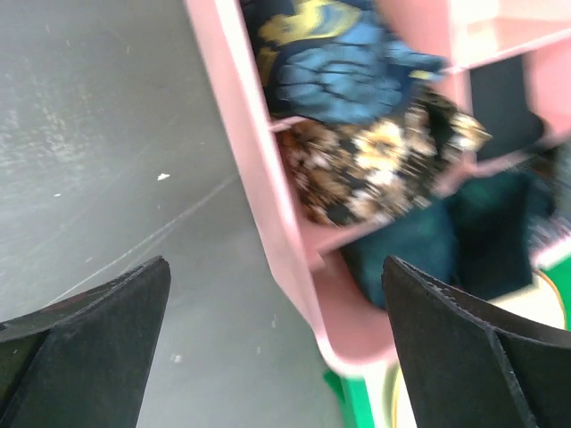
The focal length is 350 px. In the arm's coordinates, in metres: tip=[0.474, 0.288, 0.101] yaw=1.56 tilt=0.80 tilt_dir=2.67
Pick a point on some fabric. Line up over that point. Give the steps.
Fabric: at (334, 66)
Going straight down, the gripper lands at: (276, 264)
Gap right in the image ≈ 0.019 m
Gap up in the image ≈ 0.079 m
Image right, in the arm's axes = (cos(yaw), sin(yaw)) = (cos(1.56), sin(1.56)) = (0.011, 1.000)
Image up, in the arm's axes = (-sin(yaw), cos(yaw)) = (-1.000, 0.011)
Move = gap right × image right + gap up × image up = 0.019 × (0.011, 1.000) + 0.079 × (-1.000, 0.011) = (-0.079, 0.020) m
Target = tip + move = (0.474, 0.288) + (-0.079, 0.020) = (0.395, 0.308) m
Distance to move = √((-0.079)² + 0.020²) = 0.081 m
Lined up before the move (within 0.02 m)? 0.081 ≥ 0.02, so no
